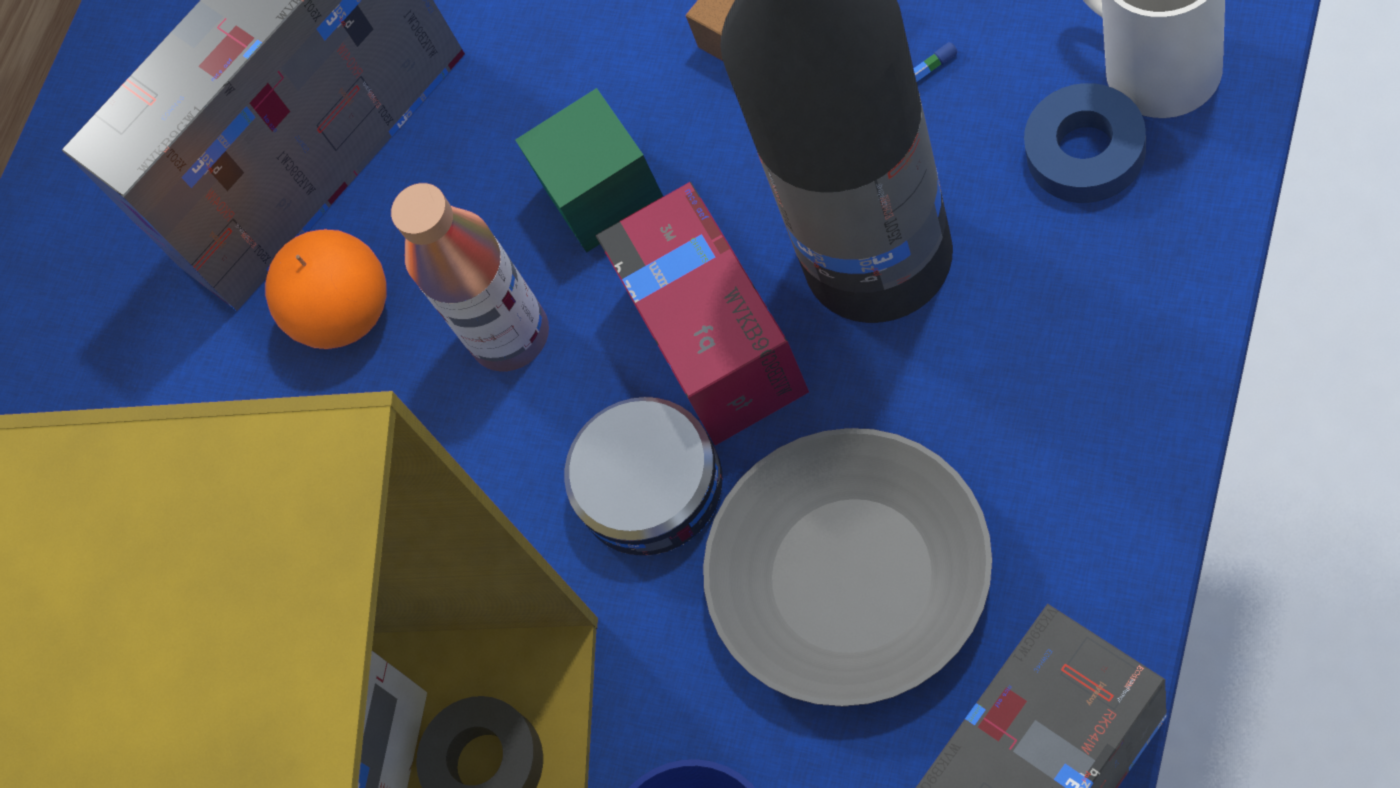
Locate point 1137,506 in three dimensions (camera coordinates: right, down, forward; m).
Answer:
(0.234, 0.060, 1.057)

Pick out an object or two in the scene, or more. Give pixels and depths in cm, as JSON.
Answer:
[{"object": "can", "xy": [643, 476], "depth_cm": 108.9}]

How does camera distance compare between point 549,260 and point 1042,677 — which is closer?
point 1042,677

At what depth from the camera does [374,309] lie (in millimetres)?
1174

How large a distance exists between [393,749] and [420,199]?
294 millimetres

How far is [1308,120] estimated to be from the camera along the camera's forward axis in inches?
83.43

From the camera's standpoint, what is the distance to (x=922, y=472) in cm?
107.2

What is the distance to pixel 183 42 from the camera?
3.722 ft

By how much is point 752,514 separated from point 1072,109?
301 millimetres

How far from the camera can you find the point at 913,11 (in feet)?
3.976

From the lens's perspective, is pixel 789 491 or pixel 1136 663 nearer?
pixel 1136 663

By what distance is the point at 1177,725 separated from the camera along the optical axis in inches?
74.71

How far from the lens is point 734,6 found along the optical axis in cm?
93.7

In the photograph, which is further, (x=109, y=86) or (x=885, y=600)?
(x=109, y=86)

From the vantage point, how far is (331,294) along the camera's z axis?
1.152 metres

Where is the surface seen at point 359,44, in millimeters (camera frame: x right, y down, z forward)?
(-205, -210, 1187)

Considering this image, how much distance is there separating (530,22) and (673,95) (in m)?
0.117

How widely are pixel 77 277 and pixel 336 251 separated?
0.218m
